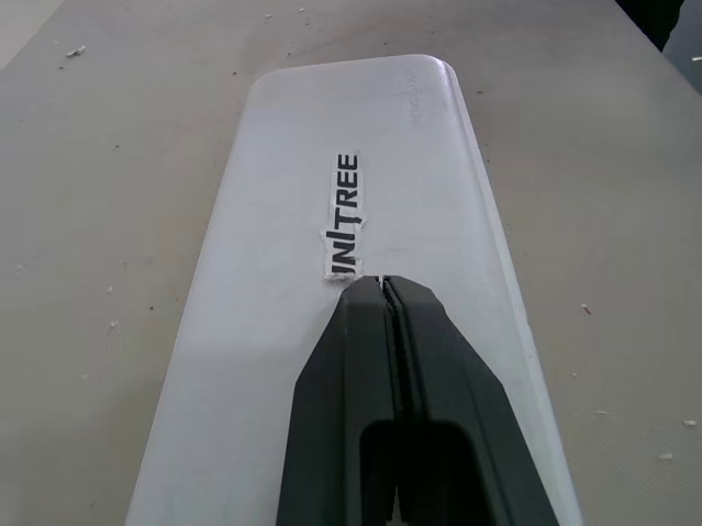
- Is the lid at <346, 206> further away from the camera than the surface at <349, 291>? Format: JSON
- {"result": true}
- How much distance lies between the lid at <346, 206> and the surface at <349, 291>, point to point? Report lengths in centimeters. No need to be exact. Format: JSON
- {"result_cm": 4}
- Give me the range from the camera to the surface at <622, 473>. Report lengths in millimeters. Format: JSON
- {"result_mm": 104}
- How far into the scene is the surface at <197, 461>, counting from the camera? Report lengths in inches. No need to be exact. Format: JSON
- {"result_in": 3}
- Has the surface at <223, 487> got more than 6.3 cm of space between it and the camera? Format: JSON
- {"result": true}
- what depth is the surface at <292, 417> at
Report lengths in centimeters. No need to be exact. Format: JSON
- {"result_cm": 6}
